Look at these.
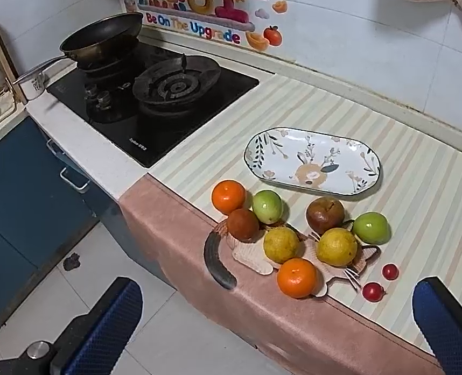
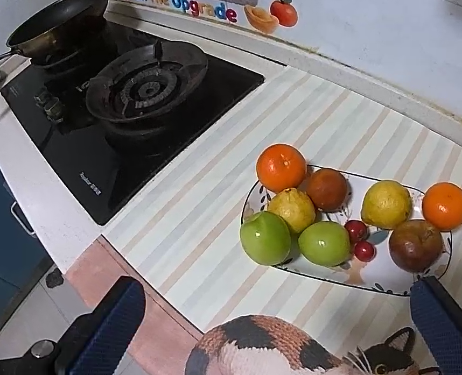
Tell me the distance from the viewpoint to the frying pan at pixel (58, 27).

The depth is 630 millimeters.

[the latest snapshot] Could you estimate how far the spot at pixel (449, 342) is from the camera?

73 millimeters, roughly.

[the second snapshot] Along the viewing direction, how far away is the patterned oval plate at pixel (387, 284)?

Somewhere near 348 millimeters.

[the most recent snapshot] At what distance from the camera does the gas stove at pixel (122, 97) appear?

Close to 606 millimeters.

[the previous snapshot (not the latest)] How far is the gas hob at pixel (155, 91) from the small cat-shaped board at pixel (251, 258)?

About 563 millimeters apart.

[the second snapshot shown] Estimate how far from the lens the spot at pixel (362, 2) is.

Close to 423 millimeters.

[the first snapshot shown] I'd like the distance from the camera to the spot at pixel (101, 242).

About 1568 millimeters from the camera.

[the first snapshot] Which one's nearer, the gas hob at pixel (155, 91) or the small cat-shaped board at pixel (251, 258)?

The small cat-shaped board is nearer.

